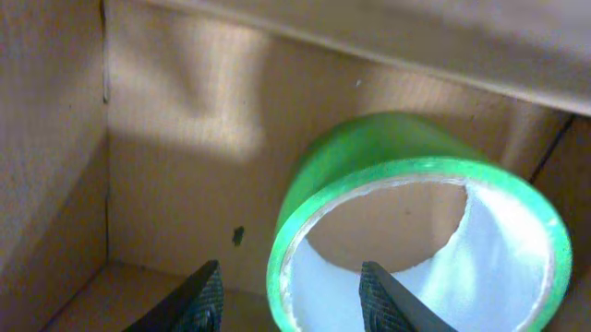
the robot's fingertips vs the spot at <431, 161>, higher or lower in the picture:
lower
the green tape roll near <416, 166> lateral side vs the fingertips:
right
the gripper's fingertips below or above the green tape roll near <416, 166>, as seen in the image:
below
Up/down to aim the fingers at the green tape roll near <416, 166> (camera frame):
up
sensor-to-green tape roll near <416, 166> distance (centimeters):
7.7
